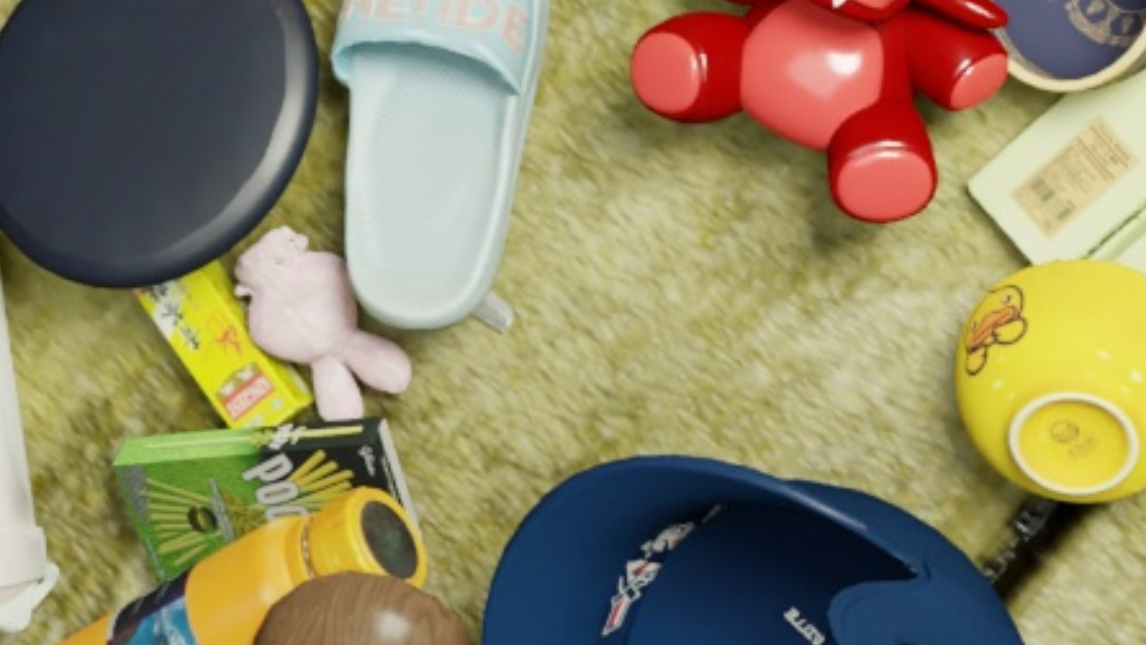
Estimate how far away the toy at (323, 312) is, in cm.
123.5
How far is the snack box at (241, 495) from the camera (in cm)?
124.4
